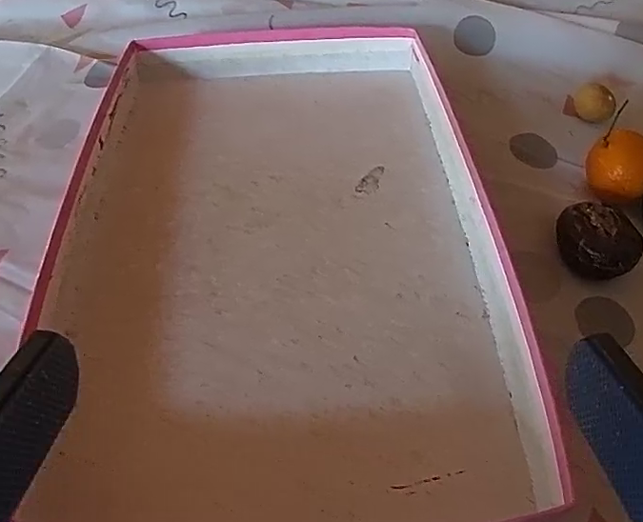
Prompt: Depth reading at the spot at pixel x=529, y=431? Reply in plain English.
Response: Maybe 20.0 cm.

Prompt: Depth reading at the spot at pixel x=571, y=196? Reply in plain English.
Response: Maybe 29.7 cm.

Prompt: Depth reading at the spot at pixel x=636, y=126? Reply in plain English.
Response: Maybe 34.5 cm.

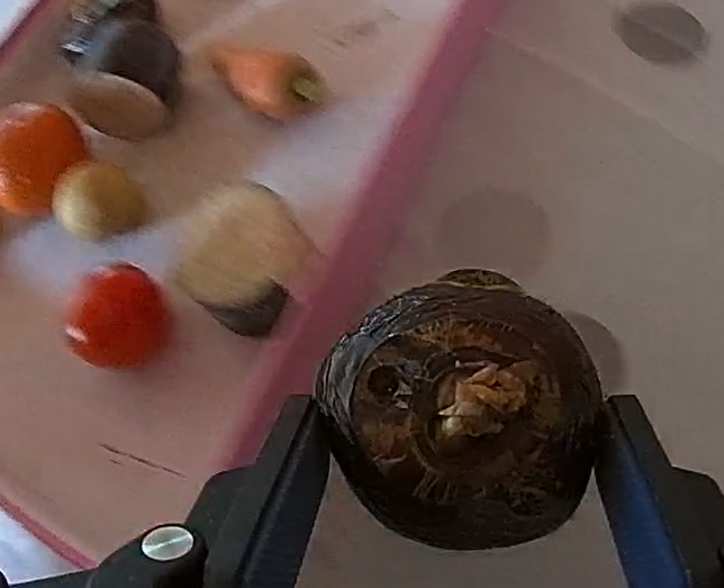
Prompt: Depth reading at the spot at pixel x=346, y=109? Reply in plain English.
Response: Maybe 21.4 cm.

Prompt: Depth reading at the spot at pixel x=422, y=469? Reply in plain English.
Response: Maybe 10.7 cm.

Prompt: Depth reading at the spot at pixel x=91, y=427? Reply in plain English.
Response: Maybe 18.8 cm.

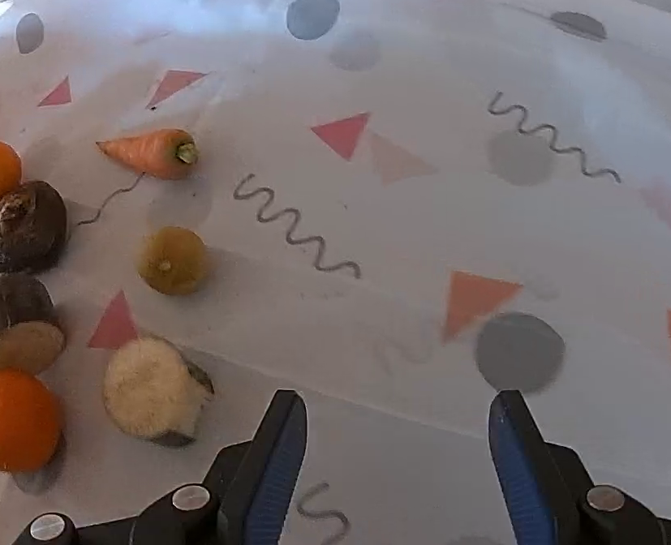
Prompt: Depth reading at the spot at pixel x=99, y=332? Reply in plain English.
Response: Maybe 18.5 cm.

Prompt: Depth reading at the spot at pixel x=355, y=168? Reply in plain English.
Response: Maybe 20.5 cm.

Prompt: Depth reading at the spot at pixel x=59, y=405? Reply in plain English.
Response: Maybe 17.2 cm.

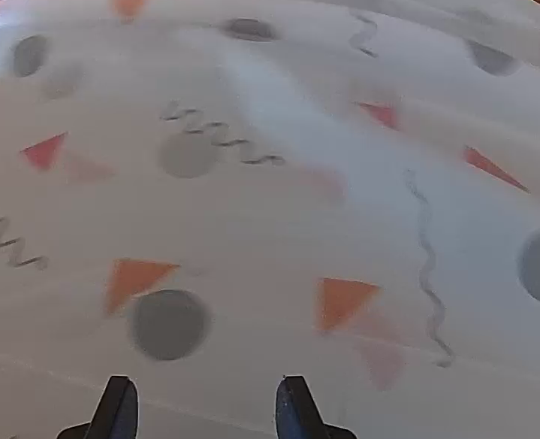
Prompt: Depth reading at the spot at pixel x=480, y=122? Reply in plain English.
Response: Maybe 23.0 cm.

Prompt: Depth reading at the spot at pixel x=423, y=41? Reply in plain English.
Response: Maybe 22.7 cm.

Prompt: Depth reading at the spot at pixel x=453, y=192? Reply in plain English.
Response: Maybe 18.5 cm.

